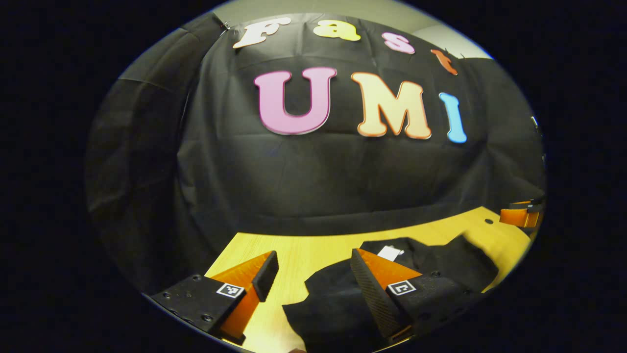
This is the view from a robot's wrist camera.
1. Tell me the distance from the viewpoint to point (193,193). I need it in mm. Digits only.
475
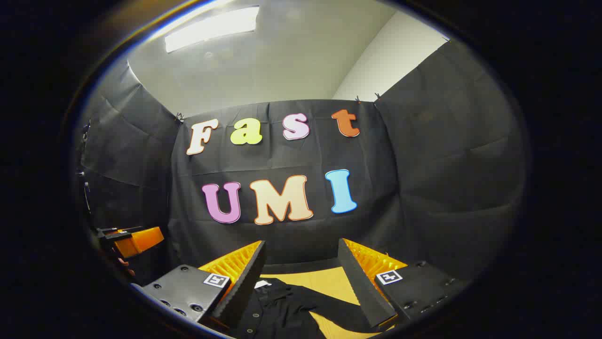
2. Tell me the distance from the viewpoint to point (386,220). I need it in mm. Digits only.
955
